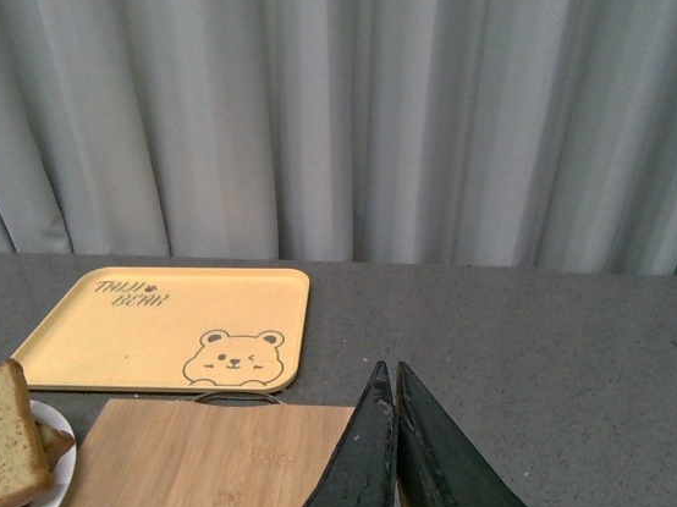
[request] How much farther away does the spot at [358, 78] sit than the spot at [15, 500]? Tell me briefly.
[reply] Estimated 12.1in.
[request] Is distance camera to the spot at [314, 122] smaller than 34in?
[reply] yep
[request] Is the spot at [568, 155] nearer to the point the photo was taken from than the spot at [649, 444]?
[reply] nope
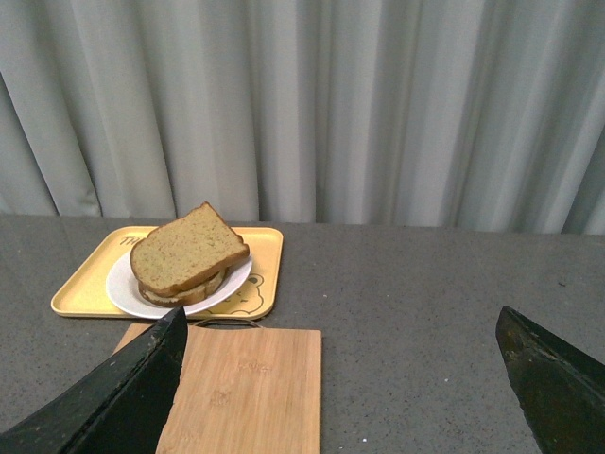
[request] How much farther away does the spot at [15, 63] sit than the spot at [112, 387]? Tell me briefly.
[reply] Estimated 20.1in.
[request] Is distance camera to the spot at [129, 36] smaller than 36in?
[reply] yep
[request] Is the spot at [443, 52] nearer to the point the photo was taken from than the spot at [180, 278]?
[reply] nope
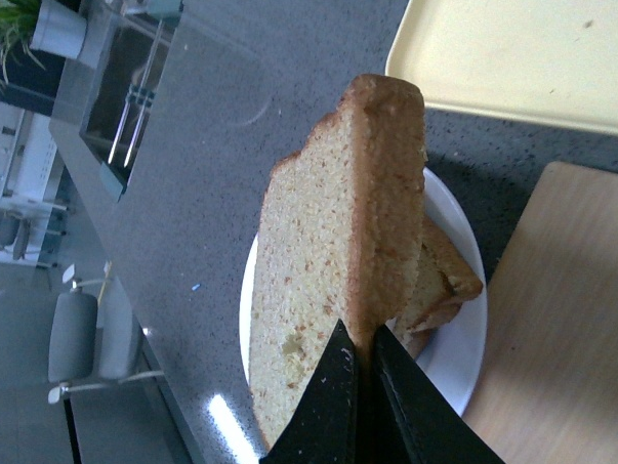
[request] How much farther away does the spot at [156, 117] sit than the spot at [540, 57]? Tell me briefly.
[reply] Estimated 19.6in.
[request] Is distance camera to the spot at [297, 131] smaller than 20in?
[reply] yep
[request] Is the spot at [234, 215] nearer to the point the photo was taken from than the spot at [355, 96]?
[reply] nope
